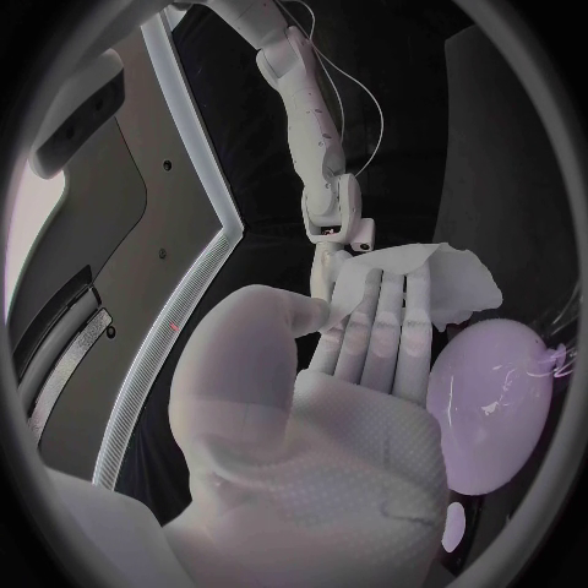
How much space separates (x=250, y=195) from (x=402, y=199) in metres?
1.142

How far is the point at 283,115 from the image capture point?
776 millimetres

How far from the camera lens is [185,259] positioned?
3.569 feet

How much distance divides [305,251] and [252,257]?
0.437 m

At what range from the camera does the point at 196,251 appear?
1154 mm

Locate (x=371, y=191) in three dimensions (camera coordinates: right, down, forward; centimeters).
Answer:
(47.2, -53.0, 93.3)

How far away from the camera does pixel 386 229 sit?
3.077 ft

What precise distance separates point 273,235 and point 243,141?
2.093 ft

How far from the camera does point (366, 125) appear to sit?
2.284ft

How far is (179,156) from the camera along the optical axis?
877mm

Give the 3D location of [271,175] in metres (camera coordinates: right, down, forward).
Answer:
(-0.195, -0.693, 1.089)

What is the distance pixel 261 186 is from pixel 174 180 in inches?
26.12

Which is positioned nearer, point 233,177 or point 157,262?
point 157,262

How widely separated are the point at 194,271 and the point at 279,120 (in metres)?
1.060

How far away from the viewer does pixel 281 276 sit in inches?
41.80

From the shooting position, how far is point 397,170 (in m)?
0.776

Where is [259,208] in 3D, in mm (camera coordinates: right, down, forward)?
(-333, -588, 1329)

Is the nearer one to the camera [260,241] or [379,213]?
[379,213]

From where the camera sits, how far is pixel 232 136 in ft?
3.186

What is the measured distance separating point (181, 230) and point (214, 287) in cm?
44.2
